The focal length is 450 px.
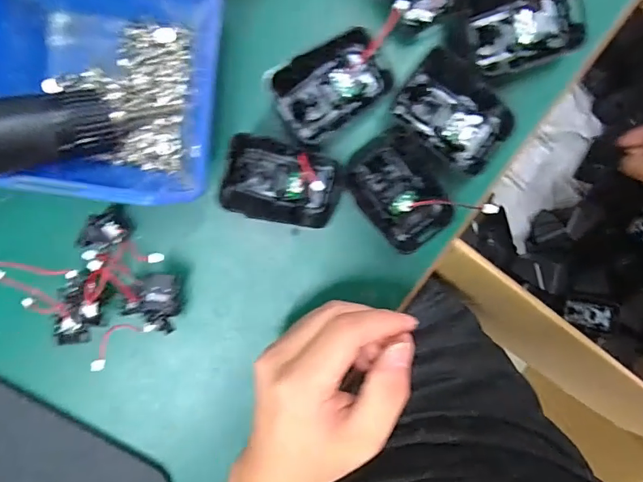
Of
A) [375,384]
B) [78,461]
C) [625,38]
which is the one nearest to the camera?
[375,384]

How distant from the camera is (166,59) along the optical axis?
0.261 metres

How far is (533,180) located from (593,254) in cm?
13.1

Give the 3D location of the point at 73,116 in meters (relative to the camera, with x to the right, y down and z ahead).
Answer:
(-0.123, -0.062, 0.223)

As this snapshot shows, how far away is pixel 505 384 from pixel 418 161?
0.244 metres

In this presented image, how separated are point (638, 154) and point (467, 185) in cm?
30.3

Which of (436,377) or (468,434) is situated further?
(436,377)

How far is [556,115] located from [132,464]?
0.645 m

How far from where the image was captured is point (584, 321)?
61.5 cm

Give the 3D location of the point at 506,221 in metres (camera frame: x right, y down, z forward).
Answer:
(0.267, -0.028, 0.643)

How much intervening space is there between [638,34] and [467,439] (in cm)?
53.4

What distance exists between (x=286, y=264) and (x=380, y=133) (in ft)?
0.335

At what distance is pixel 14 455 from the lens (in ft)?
1.037

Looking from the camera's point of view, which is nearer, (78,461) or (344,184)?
(344,184)

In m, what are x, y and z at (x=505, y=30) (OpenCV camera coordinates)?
(0.104, -0.119, 0.251)

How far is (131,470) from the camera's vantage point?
0.319 meters

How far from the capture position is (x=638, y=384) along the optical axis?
1.404 feet

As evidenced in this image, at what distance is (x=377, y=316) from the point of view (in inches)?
9.55

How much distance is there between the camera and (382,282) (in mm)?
287

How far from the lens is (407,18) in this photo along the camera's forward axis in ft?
0.837

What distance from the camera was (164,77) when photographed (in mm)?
263

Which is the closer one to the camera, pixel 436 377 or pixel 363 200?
pixel 363 200

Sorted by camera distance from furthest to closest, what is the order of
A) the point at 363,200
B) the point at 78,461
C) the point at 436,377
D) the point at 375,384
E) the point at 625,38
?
1. the point at 625,38
2. the point at 436,377
3. the point at 78,461
4. the point at 363,200
5. the point at 375,384
